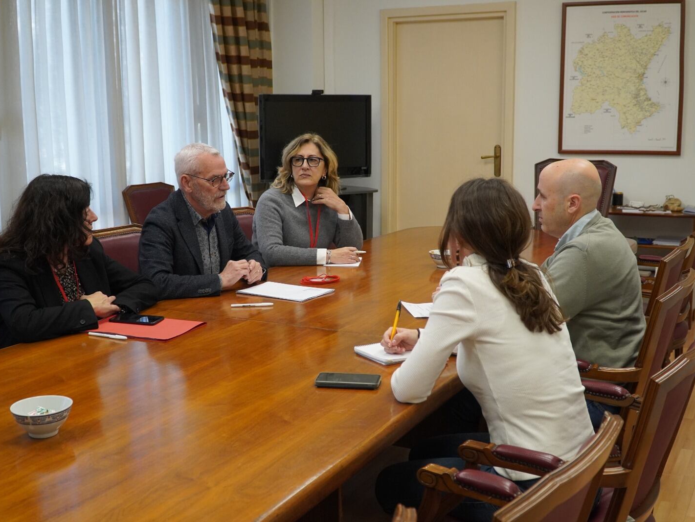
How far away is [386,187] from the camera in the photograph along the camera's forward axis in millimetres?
6363

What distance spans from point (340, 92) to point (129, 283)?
399cm

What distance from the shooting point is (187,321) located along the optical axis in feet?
7.91

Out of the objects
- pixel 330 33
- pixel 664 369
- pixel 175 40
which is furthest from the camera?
pixel 330 33

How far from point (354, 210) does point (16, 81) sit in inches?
106

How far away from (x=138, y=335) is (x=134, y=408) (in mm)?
612

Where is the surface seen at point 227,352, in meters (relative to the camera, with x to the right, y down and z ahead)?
(-0.34, 0.26, 2.11)

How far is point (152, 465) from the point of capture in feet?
4.60

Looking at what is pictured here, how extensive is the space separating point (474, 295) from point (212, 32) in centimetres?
457

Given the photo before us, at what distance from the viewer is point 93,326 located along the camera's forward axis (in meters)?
2.34

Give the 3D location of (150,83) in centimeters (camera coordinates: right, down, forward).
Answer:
(-134, -121, 509)

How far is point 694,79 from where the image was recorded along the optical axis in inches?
209

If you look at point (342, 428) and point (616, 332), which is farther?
point (616, 332)

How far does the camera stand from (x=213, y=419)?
1.62 metres

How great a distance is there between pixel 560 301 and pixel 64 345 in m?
1.54

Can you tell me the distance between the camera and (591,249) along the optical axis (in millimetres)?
2412

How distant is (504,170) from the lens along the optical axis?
5949mm

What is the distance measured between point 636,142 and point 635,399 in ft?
12.6

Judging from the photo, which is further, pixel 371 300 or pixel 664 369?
pixel 371 300

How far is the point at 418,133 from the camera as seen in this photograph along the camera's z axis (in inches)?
246

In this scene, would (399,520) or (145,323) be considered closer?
(399,520)

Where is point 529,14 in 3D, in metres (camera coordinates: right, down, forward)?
(1.39, -1.87, 5.69)

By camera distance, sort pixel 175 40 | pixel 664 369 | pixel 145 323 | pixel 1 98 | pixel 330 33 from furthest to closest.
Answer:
pixel 330 33
pixel 175 40
pixel 1 98
pixel 145 323
pixel 664 369
